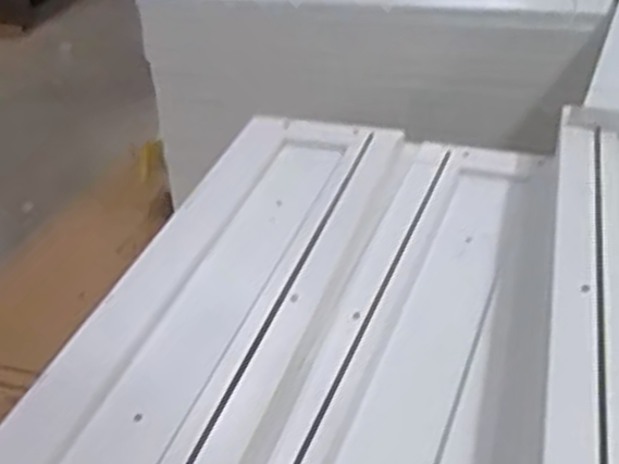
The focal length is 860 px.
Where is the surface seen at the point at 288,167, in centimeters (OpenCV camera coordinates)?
(-1.8, -5.3, 74.1)

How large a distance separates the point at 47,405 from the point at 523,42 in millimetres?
698

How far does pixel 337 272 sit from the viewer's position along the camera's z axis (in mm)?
607

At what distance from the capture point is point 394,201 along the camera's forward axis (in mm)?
701

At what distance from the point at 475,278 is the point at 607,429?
0.22 meters

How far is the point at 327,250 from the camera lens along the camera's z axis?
62.3 cm

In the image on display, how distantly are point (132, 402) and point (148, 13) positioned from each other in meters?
0.69

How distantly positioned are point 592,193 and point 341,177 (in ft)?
0.65

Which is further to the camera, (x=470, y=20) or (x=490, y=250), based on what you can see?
(x=470, y=20)

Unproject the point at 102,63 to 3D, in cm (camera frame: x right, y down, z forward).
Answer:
(-47.9, -38.4, 204.1)

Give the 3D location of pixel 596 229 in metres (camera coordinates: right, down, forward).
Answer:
(0.186, 0.000, 0.574)

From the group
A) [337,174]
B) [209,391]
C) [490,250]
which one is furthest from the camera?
[337,174]

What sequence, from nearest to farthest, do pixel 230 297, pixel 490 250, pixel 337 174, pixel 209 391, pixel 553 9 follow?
pixel 209 391, pixel 230 297, pixel 490 250, pixel 337 174, pixel 553 9

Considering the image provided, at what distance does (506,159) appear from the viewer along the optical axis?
762mm

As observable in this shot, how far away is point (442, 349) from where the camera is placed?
0.56m

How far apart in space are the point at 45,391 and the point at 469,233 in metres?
0.34

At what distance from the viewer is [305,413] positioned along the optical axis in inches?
19.36

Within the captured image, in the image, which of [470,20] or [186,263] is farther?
[470,20]

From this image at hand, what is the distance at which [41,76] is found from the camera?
2.06 metres

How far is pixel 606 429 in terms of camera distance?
41.6cm

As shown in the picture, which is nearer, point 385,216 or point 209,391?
point 209,391

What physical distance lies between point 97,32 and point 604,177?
1724 millimetres

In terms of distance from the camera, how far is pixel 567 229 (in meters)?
0.57
